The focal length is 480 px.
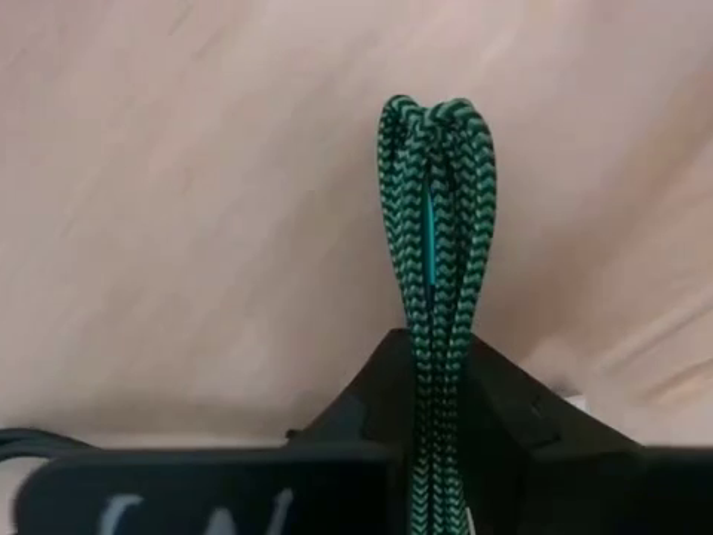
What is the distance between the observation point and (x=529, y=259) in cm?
10.7

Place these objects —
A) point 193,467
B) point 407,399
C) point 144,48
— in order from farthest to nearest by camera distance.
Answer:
point 144,48 > point 407,399 > point 193,467

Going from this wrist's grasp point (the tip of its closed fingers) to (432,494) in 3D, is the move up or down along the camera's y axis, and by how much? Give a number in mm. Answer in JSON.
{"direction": "down", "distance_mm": 25}

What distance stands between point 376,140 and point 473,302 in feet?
0.127

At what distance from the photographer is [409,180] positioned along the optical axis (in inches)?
3.69

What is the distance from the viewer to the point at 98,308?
0.106m

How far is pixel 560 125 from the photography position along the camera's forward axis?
0.332 feet

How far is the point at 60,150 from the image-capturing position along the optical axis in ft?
0.326

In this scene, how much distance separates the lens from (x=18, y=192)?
10.1 cm

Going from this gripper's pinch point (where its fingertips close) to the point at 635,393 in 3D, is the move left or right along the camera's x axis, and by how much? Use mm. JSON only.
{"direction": "right", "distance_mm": 52}

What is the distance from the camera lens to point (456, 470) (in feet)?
0.301

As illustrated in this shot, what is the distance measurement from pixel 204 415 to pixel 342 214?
0.056 m

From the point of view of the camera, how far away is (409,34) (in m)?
0.097

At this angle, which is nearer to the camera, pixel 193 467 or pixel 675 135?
pixel 193 467

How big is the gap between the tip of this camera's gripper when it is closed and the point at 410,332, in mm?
16

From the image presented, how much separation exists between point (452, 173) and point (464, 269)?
19 mm

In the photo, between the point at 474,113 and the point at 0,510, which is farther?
the point at 0,510

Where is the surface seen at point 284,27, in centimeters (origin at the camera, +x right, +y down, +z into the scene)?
(-1.4, -4.7, 9.6)

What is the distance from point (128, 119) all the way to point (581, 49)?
9.4cm

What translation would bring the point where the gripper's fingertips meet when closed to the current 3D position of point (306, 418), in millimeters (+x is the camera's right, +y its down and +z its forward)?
(-29, 15, 5)

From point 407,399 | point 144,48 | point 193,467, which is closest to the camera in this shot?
point 193,467

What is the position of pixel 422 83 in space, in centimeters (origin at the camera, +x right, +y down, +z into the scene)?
(1.4, -3.8, 9.9)

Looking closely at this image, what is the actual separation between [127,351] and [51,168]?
0.041m

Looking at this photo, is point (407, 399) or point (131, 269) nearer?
point (407, 399)

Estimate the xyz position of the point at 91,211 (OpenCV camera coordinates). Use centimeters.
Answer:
(-5.4, -1.1, 10.2)

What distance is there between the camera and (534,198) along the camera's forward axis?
10.4 centimetres

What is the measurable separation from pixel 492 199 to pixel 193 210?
61mm
